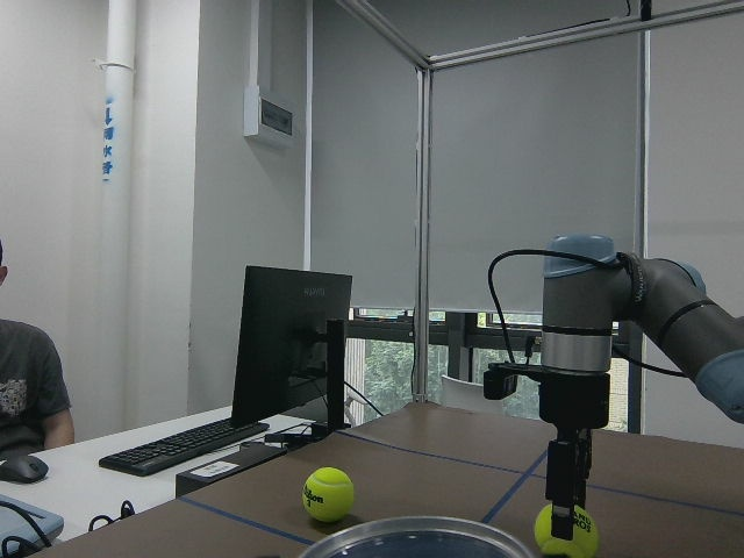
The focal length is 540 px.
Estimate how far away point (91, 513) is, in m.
0.953
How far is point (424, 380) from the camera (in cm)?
144.9
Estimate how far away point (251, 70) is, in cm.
268.9
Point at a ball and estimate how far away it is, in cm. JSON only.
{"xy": [329, 487], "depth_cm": 70.1}
